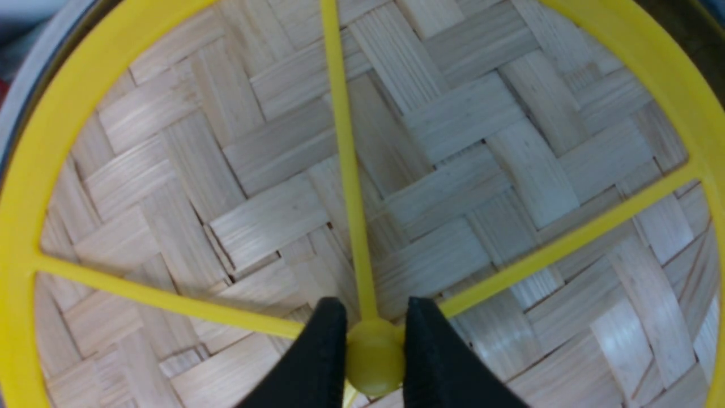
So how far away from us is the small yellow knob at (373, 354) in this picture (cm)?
around 11.1 cm
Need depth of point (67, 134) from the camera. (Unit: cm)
around 14.5 cm
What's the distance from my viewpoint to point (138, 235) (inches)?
around 5.2 in
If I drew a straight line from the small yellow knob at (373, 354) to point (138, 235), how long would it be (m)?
around 0.068 m
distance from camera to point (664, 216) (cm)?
around 13.2 cm
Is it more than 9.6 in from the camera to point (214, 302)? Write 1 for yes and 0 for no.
0
